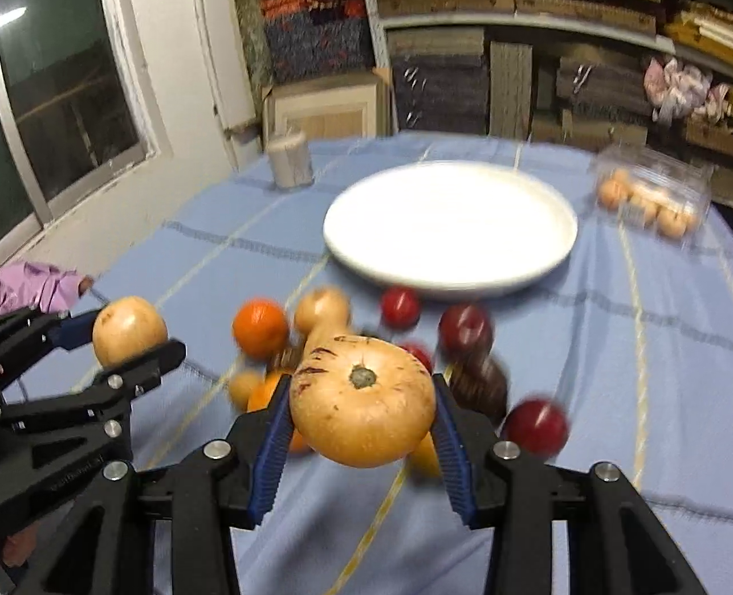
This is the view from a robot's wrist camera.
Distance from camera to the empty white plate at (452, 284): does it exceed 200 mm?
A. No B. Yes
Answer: B. Yes
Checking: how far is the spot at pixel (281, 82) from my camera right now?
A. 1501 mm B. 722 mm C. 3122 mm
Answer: A. 1501 mm
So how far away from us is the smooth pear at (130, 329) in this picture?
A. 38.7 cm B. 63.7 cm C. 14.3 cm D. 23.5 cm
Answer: C. 14.3 cm
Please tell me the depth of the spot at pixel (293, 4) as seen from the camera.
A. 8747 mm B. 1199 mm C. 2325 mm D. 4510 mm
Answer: B. 1199 mm
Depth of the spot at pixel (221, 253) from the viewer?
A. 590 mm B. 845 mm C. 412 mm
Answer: C. 412 mm
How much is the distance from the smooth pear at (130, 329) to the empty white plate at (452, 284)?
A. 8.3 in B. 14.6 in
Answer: A. 8.3 in
